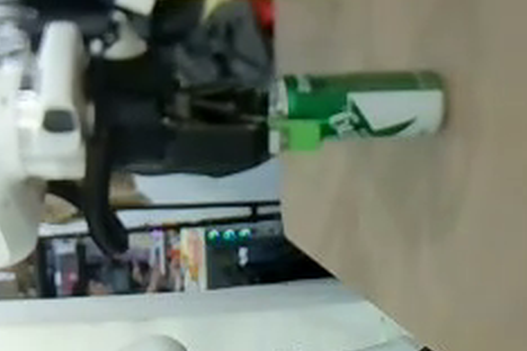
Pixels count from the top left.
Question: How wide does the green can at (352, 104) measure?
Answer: Roughly 4.9 cm

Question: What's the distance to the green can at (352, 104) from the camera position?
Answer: Roughly 62.5 cm

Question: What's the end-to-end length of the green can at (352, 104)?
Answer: Roughly 14.1 cm

